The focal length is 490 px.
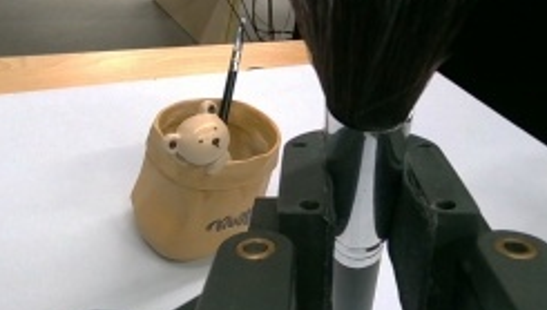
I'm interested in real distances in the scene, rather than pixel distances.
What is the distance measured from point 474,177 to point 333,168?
428 mm

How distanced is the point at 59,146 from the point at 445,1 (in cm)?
35.1

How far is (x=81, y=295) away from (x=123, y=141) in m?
0.144

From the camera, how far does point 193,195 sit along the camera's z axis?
0.274 m

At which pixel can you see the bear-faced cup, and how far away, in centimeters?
(206, 179), 26.8 centimeters

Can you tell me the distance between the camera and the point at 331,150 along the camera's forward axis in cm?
8.4

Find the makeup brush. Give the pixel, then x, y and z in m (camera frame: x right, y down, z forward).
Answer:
(380, 21), at (0.015, -0.018, 0.065)

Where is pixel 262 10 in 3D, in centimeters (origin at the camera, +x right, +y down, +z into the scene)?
(-4.2, -58.3, 194.2)

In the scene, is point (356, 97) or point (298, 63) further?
point (298, 63)

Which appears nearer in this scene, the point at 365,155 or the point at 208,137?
the point at 365,155

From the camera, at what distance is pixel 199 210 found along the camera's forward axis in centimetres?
27.9

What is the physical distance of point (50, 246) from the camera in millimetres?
293

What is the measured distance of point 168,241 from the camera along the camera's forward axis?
29.1 centimetres

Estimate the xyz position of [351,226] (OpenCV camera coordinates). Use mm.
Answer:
(15, 14, 92)

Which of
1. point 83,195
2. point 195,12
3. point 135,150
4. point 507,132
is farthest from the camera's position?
point 195,12

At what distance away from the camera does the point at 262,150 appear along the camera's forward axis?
1.043 feet

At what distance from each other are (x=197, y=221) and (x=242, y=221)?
0.031 m

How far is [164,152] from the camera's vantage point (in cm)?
26.9

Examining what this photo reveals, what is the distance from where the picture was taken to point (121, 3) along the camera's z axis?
2.088m
